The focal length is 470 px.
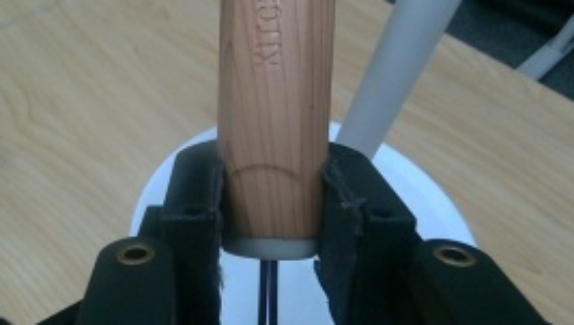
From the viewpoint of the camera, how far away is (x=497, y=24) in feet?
5.425

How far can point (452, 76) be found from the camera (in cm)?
43.5

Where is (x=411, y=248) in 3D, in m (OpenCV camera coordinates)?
(0.020, 0.014, 0.079)

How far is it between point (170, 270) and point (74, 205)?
0.246m

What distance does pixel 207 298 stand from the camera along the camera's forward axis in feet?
0.256

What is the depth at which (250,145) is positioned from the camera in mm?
95

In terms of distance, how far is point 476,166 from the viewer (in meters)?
0.370

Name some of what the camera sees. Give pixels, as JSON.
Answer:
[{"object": "wooden-handled mesh strainer", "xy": [278, 41]}]

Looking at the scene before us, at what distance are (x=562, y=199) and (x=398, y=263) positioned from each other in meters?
0.335

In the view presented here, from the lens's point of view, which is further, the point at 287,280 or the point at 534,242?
the point at 534,242

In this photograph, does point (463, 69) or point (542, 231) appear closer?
point (542, 231)

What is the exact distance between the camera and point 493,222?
0.338 meters

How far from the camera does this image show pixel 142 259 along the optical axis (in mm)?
68

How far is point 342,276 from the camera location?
0.277ft

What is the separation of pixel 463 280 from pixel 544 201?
1.086ft

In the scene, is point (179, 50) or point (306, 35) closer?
point (306, 35)

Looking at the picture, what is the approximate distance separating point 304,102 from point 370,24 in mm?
402

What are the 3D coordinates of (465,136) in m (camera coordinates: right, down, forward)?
(0.137, -0.020, 0.388)
